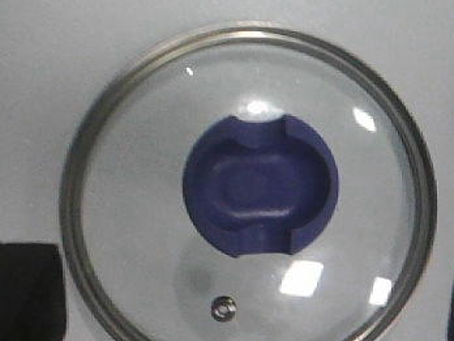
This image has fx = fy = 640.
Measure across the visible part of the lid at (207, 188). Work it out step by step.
Real span: about 17.1 cm
Edge pixels: (81, 125), (411, 290)
Span in pixels = sqrt((411 - 81)^2 + (290 - 125)^2) = 369 px
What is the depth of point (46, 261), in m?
0.10
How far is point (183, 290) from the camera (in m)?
0.29
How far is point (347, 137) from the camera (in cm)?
31.3
